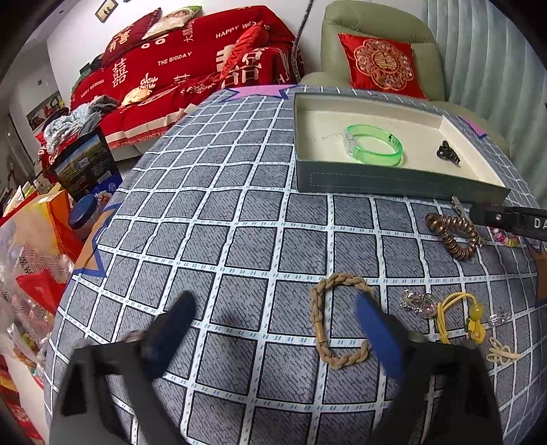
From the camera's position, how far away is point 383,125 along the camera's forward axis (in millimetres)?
271

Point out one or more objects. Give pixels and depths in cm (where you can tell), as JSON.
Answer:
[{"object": "braided tan cord bracelet", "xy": [332, 325]}, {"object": "bench", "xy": [239, 212], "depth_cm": 18.2}]

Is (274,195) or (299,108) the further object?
(299,108)

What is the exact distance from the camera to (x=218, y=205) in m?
0.190

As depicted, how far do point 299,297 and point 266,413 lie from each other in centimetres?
8.0

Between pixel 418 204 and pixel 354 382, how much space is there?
169mm

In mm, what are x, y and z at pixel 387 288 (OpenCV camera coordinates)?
(78, 38, 130)

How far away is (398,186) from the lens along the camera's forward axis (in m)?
0.169

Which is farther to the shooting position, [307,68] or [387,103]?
[307,68]

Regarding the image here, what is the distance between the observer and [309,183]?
0.181 meters

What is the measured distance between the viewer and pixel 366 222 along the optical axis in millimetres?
164

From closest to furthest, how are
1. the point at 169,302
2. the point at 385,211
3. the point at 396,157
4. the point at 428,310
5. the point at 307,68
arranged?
the point at 428,310, the point at 169,302, the point at 385,211, the point at 396,157, the point at 307,68

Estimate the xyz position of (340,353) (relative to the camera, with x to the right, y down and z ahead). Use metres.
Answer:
(0.039, 0.072, 0.110)

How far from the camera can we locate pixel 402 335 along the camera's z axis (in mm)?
67

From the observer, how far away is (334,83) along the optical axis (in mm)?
634

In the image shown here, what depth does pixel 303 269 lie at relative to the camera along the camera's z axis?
14.6cm

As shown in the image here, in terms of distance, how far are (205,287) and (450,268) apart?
19.6 cm

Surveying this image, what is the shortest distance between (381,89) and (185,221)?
1031 mm
